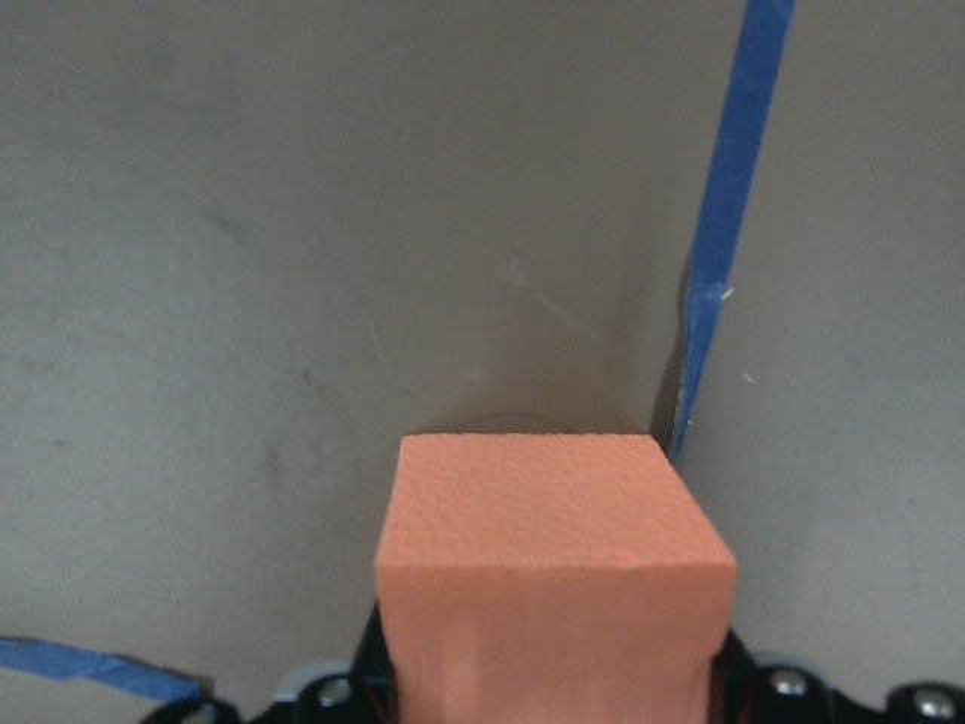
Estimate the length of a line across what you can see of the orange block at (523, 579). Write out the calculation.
True size ≈ 5.7 cm
Edge pixels: (377, 579), (735, 579)
Apparent size = 735 − 377 = 358 px
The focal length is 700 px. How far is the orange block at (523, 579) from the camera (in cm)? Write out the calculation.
Distance from the camera = focal length × true size / apparent size = 700 × 5.7 / 358 = 11.1 cm
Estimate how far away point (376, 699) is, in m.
0.110
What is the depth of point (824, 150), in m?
0.152
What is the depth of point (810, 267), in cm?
15.8
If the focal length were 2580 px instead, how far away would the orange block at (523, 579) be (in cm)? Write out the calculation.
Distance from the camera = focal length × true size / apparent size = 2580 × 5.7 / 358 = 41.1 cm
